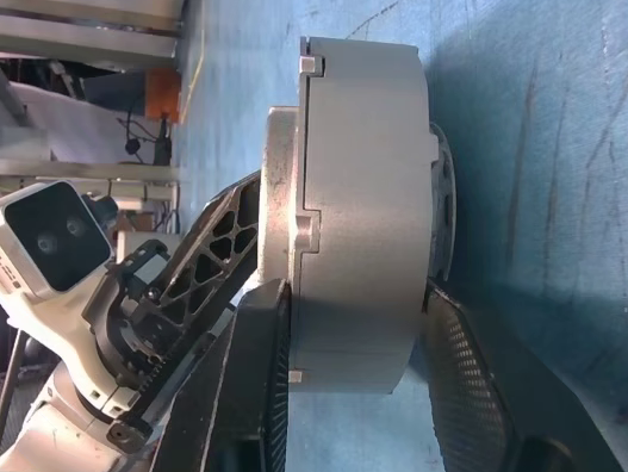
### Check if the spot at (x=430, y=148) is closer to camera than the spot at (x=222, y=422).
No

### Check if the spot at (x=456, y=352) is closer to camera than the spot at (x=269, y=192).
Yes

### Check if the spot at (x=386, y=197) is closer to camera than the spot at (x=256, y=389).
No

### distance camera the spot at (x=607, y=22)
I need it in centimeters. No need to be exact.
8 cm

